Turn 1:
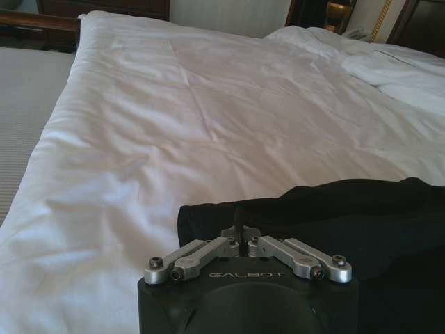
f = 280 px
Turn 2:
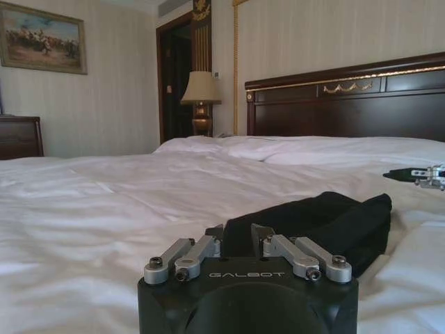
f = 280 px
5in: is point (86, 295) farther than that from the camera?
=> Yes
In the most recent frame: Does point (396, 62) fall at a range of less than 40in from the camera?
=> No
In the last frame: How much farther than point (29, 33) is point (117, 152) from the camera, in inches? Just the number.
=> 31.0
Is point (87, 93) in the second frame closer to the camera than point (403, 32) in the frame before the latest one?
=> No
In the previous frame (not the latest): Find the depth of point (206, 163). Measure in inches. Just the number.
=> 17.2
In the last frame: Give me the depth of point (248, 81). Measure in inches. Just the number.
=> 105.6
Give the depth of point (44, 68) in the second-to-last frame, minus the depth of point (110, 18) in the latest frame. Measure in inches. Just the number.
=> -88.1
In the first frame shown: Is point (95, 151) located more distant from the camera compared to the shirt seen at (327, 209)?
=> Yes
